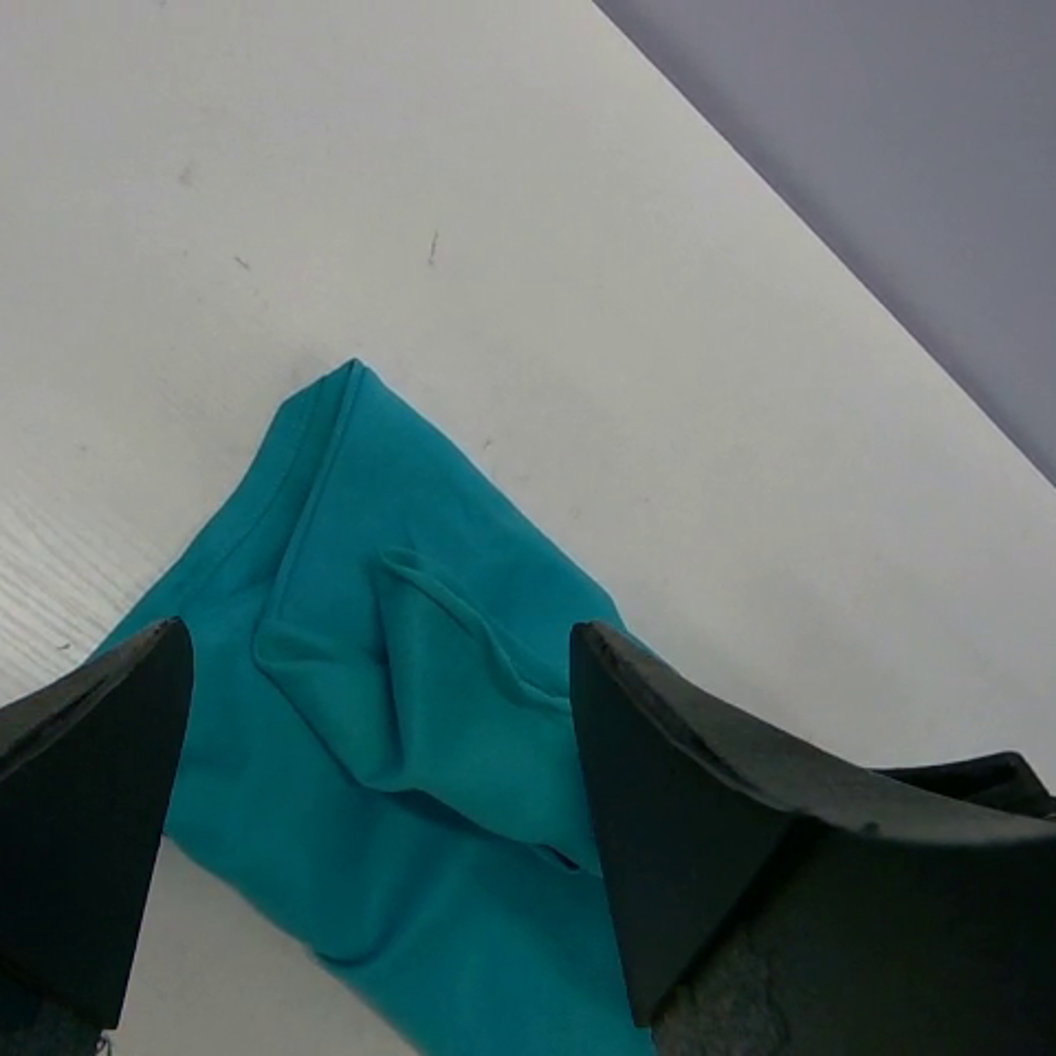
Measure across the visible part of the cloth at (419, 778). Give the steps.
True size ≈ 17.6 cm
Edge pixels: (288, 929), (592, 582)
Size in the image = √((592 − 288)² + (929 − 582)²) = 461 px
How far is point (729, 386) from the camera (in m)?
0.44
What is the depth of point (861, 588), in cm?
44.7
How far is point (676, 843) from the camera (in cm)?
9.0
